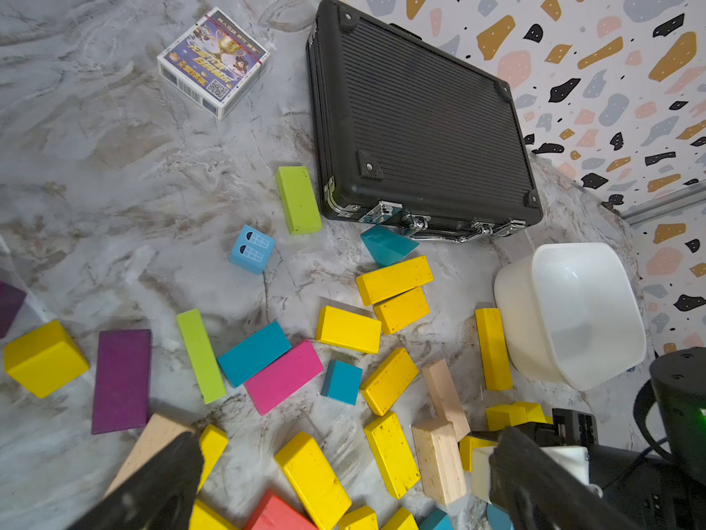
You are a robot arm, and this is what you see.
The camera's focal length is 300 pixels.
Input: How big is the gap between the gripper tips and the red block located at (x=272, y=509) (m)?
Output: 0.169 m
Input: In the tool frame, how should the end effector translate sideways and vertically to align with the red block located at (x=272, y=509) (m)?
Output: left 0.055 m; down 0.149 m
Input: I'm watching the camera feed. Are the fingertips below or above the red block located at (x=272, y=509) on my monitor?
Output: above
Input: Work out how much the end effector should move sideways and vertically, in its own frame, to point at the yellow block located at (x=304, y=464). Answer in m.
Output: left 0.032 m; down 0.126 m
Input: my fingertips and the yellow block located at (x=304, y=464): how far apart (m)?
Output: 0.150 m
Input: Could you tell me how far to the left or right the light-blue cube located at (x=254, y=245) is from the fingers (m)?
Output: left 0.078 m
